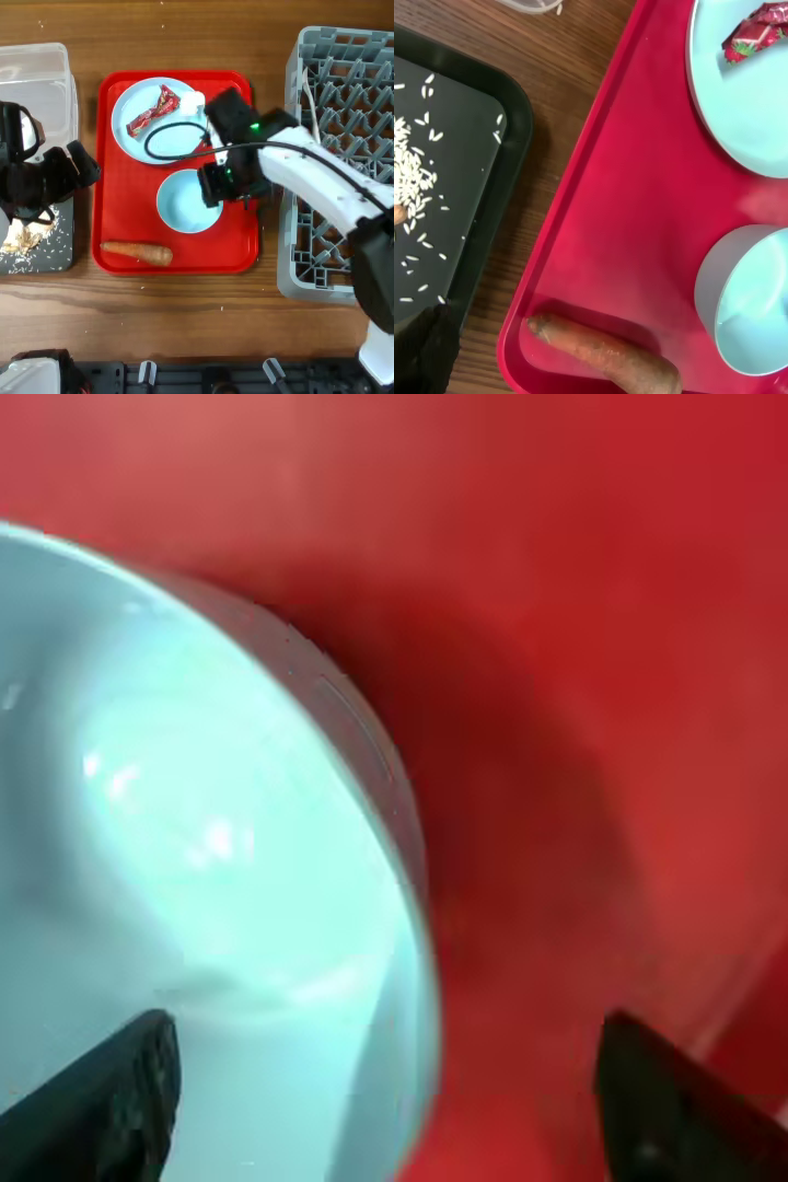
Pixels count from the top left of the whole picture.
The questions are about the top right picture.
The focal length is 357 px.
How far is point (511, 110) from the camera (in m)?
0.199
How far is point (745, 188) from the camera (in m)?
0.287
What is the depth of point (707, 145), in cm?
26.4
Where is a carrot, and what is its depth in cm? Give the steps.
Position in the image: (603, 350)
Edges: (598, 371), (612, 337)
Apparent size = √((612 − 598)² + (371 − 337)²) = 37 px
Actual size ≈ 2.4 cm
Distance from the camera = focal length × actual size ÷ apparent size = 357 × 2.4 ÷ 37 = 23.2 cm
